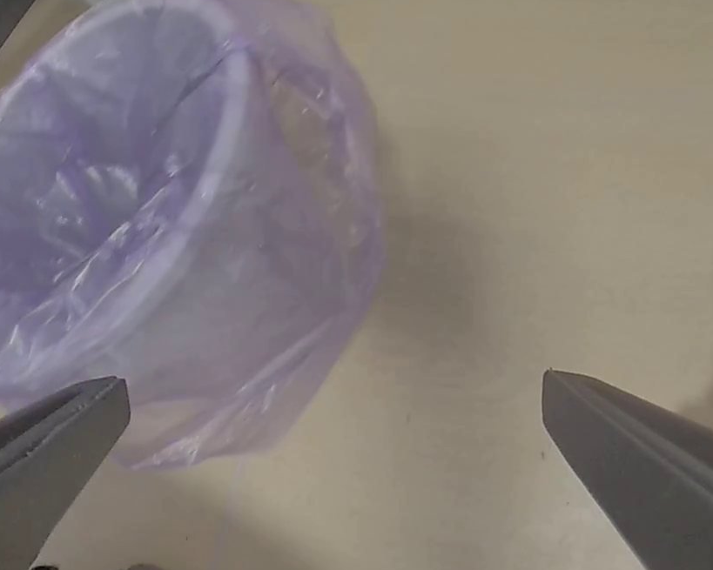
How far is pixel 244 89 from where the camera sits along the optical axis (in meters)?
0.173

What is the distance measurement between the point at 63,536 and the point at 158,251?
17.26 inches

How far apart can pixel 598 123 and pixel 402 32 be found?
9.43 inches

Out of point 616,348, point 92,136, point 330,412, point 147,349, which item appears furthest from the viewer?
point 330,412

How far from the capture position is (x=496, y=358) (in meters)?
0.343

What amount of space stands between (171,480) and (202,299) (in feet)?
0.957

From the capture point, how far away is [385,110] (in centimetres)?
43.5

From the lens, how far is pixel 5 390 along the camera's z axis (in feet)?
0.549

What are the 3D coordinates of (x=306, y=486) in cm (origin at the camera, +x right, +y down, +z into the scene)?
(-3.7, 16.1, 35.7)

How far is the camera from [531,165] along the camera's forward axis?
37.3 centimetres

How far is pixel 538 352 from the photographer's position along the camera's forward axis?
33.5cm

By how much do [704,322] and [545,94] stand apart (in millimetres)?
242

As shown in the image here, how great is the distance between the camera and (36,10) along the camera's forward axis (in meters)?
0.807

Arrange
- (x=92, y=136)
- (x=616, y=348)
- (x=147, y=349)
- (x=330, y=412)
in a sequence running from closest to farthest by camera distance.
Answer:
(x=147, y=349) < (x=92, y=136) < (x=616, y=348) < (x=330, y=412)

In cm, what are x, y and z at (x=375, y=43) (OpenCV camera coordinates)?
(2.5, -27.1, 46.4)

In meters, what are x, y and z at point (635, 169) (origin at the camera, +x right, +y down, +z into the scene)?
(0.239, -0.086, 0.343)

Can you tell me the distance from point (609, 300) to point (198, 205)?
1.001ft

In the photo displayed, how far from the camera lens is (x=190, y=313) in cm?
17.3

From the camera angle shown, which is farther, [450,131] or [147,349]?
[450,131]

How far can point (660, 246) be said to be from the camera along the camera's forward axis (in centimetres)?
32.3

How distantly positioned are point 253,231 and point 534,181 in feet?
0.917

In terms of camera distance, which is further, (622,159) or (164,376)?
(622,159)

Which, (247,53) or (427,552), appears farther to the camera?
(427,552)
